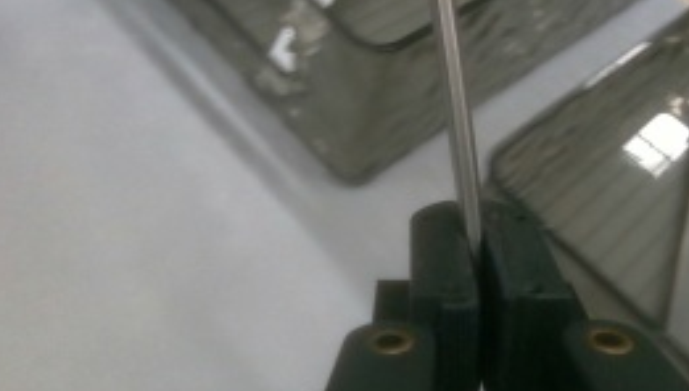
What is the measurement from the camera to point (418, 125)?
0.226 meters

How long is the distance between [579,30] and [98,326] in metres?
0.248

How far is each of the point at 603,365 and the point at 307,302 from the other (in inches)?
5.98

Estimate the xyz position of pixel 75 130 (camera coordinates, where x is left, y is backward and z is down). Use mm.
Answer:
(102, -234, -25)

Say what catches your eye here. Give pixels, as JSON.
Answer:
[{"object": "stick", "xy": [447, 51]}]

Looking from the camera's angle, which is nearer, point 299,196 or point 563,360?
point 563,360

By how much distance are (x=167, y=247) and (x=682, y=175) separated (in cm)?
22.6

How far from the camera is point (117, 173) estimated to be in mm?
225

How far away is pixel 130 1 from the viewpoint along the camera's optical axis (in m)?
0.272

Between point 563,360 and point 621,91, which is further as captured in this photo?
point 621,91

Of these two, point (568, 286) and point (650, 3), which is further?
point (650, 3)

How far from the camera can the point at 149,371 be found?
7.46 inches

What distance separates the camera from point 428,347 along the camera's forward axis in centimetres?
6.7

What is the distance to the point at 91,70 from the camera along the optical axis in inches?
9.82

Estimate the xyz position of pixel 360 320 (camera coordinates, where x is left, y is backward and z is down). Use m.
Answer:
(-0.006, -0.204, 0.045)

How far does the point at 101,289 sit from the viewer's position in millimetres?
202

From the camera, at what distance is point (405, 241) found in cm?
22.2
